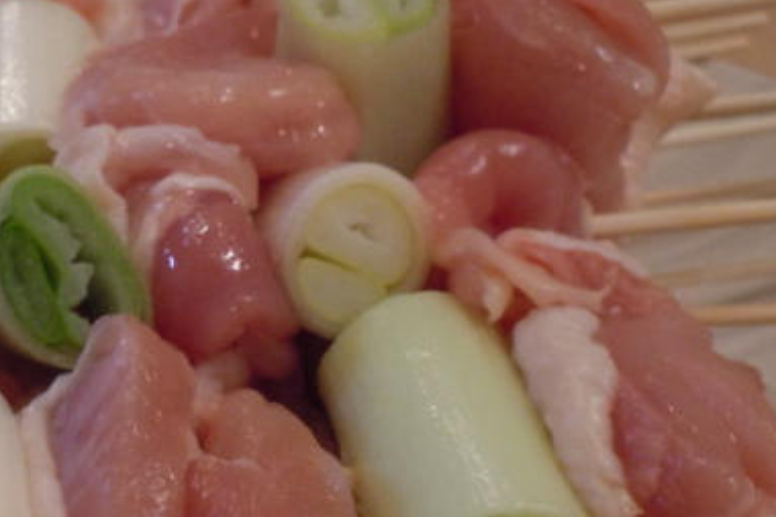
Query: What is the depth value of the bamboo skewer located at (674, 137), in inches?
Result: The bamboo skewer located at (674, 137) appears at a camera distance of 12.6 in.
